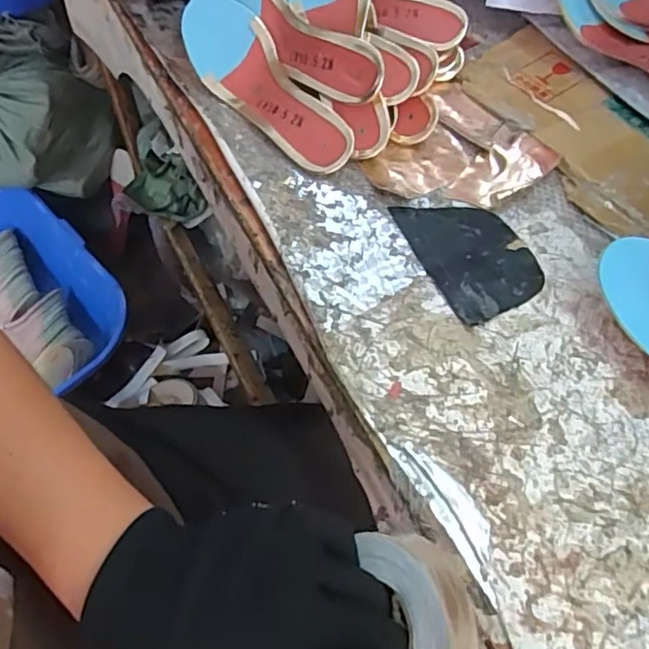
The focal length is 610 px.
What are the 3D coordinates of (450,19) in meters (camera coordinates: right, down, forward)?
(0.113, -0.273, 0.515)

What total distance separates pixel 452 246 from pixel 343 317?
10.3 cm

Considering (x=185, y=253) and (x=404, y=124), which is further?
(x=185, y=253)

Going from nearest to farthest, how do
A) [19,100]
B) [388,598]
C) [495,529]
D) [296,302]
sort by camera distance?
[388,598] → [495,529] → [296,302] → [19,100]

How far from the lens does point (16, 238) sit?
1237 millimetres

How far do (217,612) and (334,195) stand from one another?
31.3 centimetres

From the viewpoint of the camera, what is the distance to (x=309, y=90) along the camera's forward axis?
1.604 feet

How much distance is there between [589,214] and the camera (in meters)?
0.469

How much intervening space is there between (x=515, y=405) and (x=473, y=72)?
319mm

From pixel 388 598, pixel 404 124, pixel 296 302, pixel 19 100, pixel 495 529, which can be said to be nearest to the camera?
pixel 388 598

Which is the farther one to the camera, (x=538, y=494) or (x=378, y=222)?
(x=378, y=222)

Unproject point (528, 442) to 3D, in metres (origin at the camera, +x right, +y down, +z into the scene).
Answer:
(0.125, 0.070, 0.384)

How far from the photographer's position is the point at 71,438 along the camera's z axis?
1.113 feet

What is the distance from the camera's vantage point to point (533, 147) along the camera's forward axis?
1.613ft

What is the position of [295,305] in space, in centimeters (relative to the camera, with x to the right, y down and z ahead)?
(-2.0, -1.6, 43.4)

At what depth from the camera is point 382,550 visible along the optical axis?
11.88 inches

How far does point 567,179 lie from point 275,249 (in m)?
0.242

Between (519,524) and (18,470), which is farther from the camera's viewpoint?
(519,524)

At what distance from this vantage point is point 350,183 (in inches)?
19.15

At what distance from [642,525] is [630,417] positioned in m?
0.064

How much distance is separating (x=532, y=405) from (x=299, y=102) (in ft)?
0.980

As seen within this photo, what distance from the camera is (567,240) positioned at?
0.459 meters

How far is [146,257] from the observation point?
1273mm
